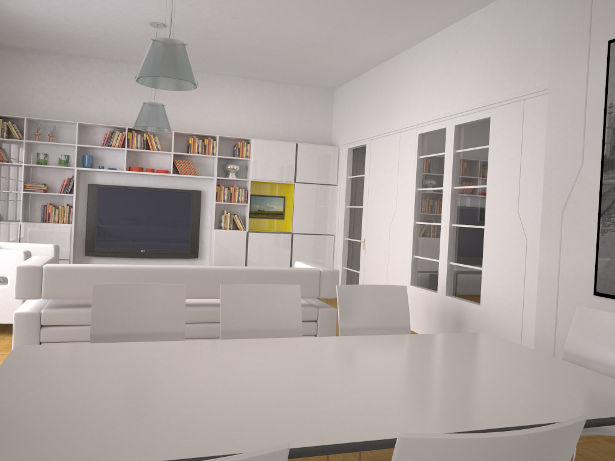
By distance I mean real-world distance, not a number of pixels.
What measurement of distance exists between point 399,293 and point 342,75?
562cm

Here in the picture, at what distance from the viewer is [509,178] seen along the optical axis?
487 centimetres

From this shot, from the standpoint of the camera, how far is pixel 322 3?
5.46 meters

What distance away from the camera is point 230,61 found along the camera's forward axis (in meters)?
7.78

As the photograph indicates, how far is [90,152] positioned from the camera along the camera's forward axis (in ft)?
26.0

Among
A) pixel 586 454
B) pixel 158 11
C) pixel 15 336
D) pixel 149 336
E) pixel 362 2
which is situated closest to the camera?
pixel 149 336

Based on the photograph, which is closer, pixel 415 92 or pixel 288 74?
pixel 415 92

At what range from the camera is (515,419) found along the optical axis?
1.71 metres

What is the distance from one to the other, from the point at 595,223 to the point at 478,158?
1783 millimetres

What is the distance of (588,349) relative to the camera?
2.68m

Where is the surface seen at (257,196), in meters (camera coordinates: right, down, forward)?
(-0.82, -0.37, 8.75)

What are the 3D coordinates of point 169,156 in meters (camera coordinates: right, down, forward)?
(-2.15, -0.98, 8.30)

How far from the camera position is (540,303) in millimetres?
4213

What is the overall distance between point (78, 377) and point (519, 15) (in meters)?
4.68

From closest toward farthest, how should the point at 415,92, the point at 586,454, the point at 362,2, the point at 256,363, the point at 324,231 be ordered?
the point at 256,363 → the point at 586,454 → the point at 362,2 → the point at 415,92 → the point at 324,231

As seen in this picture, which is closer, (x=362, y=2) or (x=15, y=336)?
(x=15, y=336)

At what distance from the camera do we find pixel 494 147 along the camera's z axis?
509 cm

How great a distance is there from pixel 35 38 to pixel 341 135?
4645mm

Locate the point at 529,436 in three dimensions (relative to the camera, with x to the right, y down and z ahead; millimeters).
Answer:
(461, 450, 1105)

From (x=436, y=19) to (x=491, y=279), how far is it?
2827 millimetres

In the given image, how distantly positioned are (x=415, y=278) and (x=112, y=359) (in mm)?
4796

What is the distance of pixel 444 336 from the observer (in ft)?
9.47

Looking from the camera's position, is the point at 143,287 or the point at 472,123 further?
the point at 472,123
